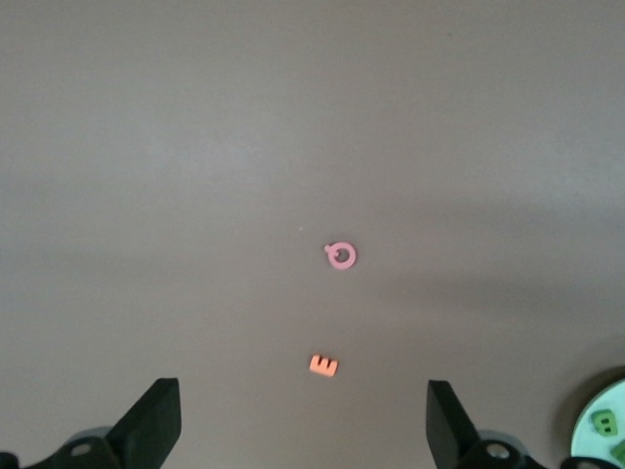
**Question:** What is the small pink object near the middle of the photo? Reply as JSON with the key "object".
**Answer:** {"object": "toy letter"}

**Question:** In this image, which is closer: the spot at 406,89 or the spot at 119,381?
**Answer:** spot at 406,89

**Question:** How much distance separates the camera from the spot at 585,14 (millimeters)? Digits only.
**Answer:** 448

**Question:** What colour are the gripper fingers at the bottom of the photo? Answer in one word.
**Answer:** Black

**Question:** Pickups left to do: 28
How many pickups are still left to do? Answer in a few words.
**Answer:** 28 pickups left

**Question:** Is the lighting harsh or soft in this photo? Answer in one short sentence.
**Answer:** The lighting is soft and a little dim.

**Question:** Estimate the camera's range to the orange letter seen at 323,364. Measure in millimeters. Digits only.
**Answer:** 522

